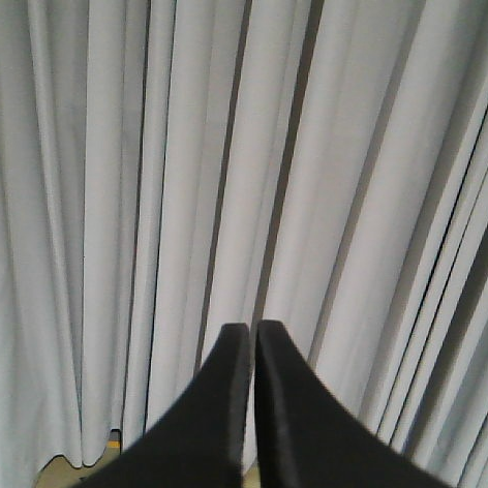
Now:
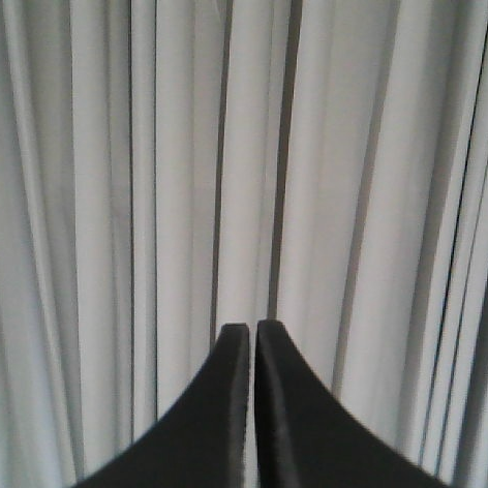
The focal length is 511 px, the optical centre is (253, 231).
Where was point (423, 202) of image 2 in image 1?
[431, 161]
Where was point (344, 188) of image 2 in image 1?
[355, 140]
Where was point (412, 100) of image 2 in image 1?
[437, 58]
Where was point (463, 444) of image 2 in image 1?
[431, 387]
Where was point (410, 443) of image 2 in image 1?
[383, 382]
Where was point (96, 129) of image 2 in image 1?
[112, 55]
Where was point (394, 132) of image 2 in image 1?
[414, 90]
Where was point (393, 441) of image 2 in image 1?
[367, 378]
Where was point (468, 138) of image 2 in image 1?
[487, 103]
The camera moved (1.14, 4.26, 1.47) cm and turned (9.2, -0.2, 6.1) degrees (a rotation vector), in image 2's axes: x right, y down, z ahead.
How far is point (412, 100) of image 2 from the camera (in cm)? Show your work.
Same point in image 1: (437, 58)
Lens distortion: small
With the camera's turn undone = (437, 58) rotated by (-9.2, 0.2, -6.1) degrees = (417, 128)
Disparity in y = 128 − 100 = 28 px
Pixels from centre = 128 − 231 = -103 px
Depth = (focal length × move down − pixels from centre × move ahead) / disparity = (511 × 4.26 − (-103) × 1.47) / 28 = (2176.86 − (-151.41)) / 28 = 2328.27 / 28 = 83.2 cm
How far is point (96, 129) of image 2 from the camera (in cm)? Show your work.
Same point in image 1: (112, 55)
Lens distortion: small
With the camera's turn undone = (112, 55) rotated by (-9.2, 0.2, -6.1) degrees = (106, 158)
Disparity in y = 158 − 129 = 29 px
Pixels from centre = 158 − 231 = -73 px
Depth = (focal length × move down − pixels from centre × move ahead) / disparity = (511 × 4.26 − (-73) × 1.47) / 29 = (2176.86 − (-107.31)) / 29 = 2284.17 / 29 = 78.8 cm
